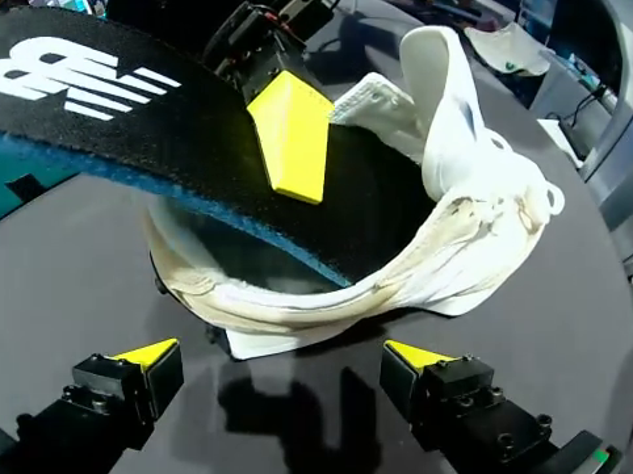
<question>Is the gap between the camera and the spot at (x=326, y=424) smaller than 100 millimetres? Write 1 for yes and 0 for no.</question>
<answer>0</answer>
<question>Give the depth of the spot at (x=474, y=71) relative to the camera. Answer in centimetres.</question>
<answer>Close to 36 centimetres.</answer>
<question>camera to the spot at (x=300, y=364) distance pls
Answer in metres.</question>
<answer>It's roughly 0.17 metres from the lens.</answer>
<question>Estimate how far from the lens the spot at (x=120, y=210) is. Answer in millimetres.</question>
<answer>225 millimetres.</answer>
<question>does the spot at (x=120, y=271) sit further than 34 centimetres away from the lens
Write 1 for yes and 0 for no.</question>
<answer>0</answer>
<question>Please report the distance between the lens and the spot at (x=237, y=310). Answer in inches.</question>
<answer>Maybe 4 inches.</answer>
